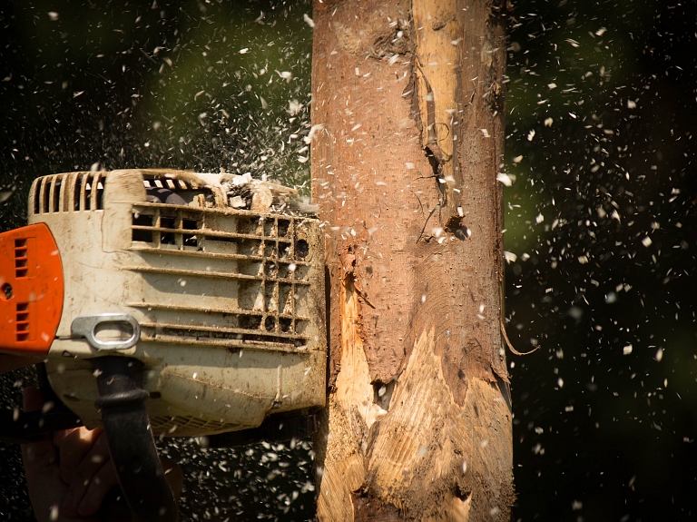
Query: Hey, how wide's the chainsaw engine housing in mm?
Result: 195 mm.
